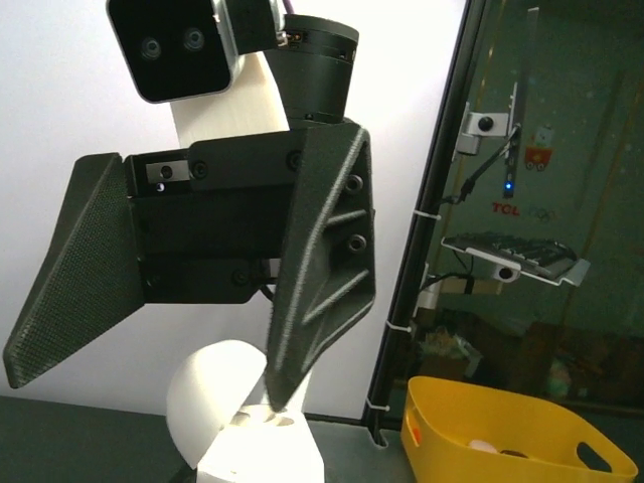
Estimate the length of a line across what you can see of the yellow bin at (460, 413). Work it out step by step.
Physical size ≈ 32.8 cm
Edges: (403, 429), (596, 429)
Size in pixels = 596 - 403 = 193 px
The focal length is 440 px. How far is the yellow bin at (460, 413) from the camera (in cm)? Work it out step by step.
Distance from the camera = focal length × physical size / size in pixels = 440 × 32.8 / 193 = 74.8 cm
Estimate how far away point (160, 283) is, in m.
0.193
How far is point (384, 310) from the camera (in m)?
0.806
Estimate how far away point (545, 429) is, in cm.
79.1
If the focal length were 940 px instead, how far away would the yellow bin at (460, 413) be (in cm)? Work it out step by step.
Distance from the camera = focal length × physical size / size in pixels = 940 × 32.8 / 193 = 159.8 cm
